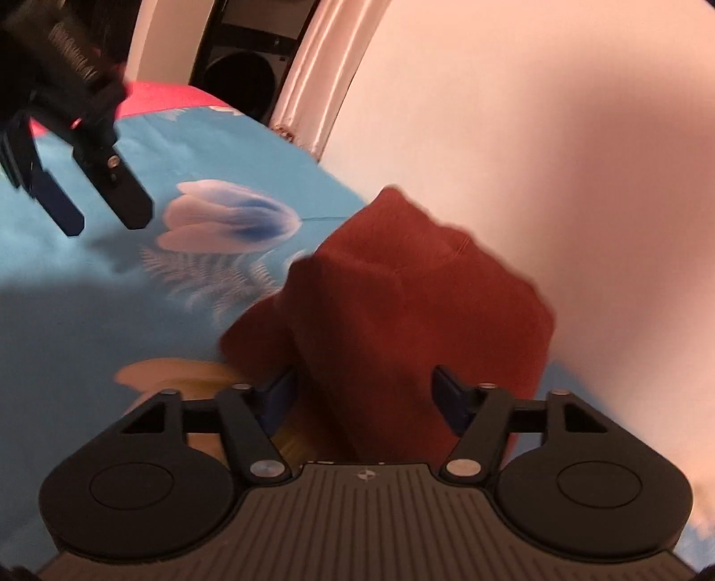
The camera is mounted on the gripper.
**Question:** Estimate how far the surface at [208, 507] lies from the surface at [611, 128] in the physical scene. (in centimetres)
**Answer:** 40.4 cm

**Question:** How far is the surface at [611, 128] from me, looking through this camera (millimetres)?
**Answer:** 243 mm

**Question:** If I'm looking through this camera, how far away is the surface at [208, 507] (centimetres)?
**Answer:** 4.4 cm

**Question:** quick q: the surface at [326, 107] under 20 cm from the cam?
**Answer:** nope

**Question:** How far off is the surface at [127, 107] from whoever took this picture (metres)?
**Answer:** 0.362 m

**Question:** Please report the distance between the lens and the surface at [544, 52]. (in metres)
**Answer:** 0.254 m

